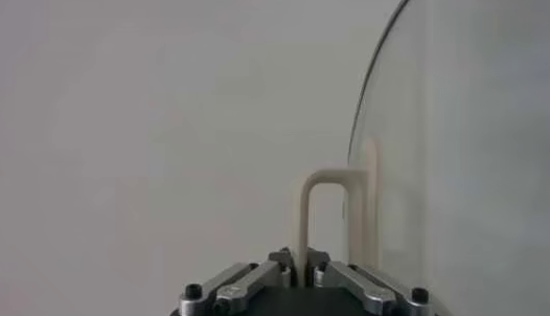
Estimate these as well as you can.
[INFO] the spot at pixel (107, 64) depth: 0.550 meters.
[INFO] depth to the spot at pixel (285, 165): 0.549 meters.
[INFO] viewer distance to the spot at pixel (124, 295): 0.584 meters.
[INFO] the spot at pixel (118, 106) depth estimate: 0.555 meters.
